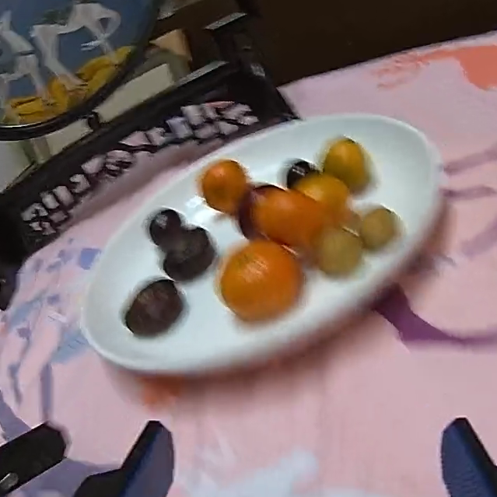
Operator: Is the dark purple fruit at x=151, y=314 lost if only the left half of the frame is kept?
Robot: no
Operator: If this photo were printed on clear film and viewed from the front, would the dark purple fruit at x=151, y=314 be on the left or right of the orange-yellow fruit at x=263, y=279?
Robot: left
